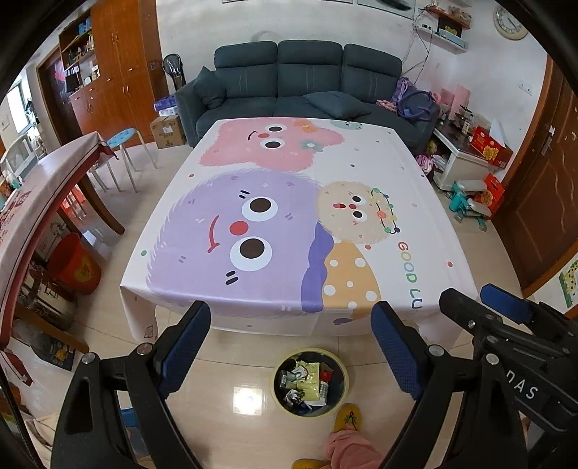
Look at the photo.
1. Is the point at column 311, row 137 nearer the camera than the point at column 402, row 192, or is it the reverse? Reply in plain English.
The point at column 402, row 192 is closer to the camera.
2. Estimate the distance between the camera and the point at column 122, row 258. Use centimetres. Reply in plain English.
Close to 111.3 centimetres.
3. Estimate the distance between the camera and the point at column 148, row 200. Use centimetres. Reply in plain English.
142.0 centimetres or so.
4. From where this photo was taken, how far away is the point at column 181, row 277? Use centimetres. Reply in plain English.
Roughly 32.3 centimetres from the viewpoint.
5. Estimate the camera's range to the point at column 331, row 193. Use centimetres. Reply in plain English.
Its depth is about 44.1 centimetres.
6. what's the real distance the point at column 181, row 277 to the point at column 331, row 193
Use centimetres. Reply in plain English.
It comes to 32.3 centimetres.
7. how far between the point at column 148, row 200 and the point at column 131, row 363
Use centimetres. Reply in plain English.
Roughly 172.6 centimetres in a straight line.
